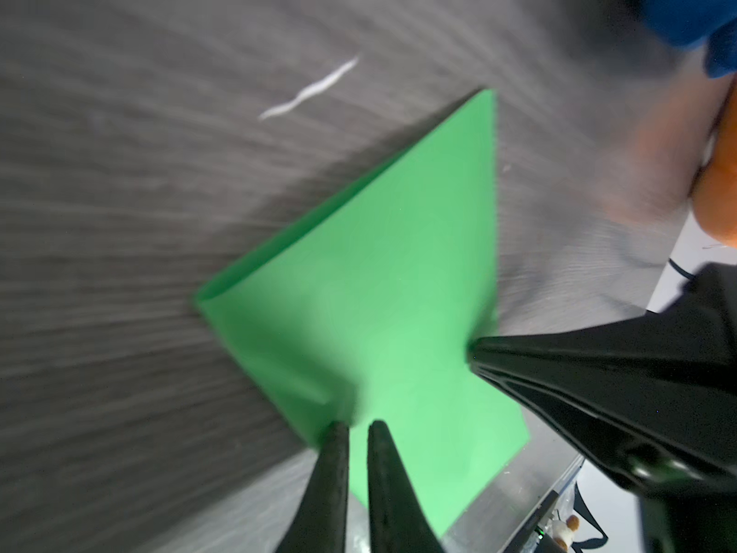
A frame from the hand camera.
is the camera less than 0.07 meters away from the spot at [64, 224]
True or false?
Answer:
True
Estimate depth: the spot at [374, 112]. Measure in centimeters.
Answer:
6.9 centimeters
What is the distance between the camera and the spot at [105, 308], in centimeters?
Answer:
5.0 centimeters
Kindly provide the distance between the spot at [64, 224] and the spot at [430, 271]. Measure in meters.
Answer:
0.088 meters
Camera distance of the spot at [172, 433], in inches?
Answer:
2.6 inches
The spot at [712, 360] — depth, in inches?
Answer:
3.9 inches
